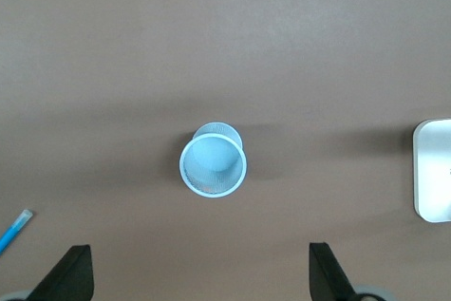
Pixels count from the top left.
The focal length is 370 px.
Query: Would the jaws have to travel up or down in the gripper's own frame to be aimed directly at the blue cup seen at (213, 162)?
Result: You'd move down.
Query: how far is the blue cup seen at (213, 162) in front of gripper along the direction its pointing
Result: Looks like 41 cm.
